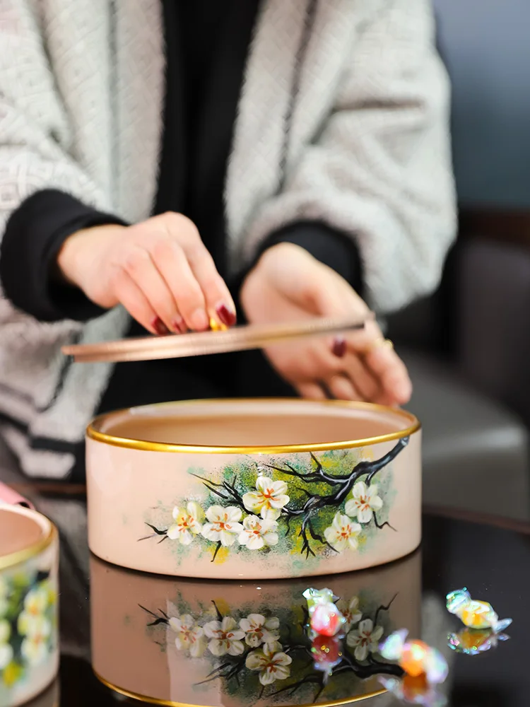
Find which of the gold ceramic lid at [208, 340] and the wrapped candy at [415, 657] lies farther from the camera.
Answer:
As for the gold ceramic lid at [208, 340] and the wrapped candy at [415, 657], the farther away is the gold ceramic lid.
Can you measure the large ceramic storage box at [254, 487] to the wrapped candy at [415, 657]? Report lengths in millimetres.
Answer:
The large ceramic storage box at [254, 487] and the wrapped candy at [415, 657] are 151 millimetres apart.
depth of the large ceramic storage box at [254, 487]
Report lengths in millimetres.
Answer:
The large ceramic storage box at [254, 487] has a depth from the camera of 761 millimetres.
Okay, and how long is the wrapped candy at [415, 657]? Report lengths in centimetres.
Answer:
The estimated length of the wrapped candy at [415, 657] is 3.8 centimetres.
